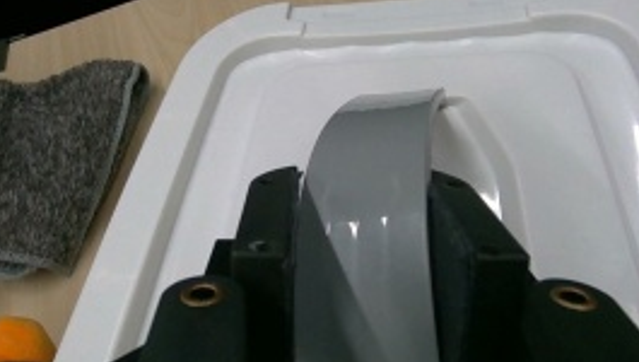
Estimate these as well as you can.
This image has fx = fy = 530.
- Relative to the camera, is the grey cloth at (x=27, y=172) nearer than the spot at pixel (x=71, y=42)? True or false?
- true
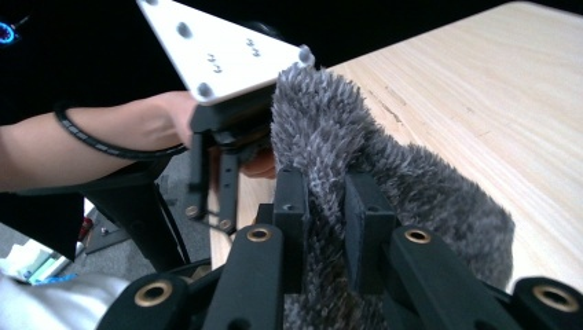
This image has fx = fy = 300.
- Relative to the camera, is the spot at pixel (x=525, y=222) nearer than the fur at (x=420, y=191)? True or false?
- false
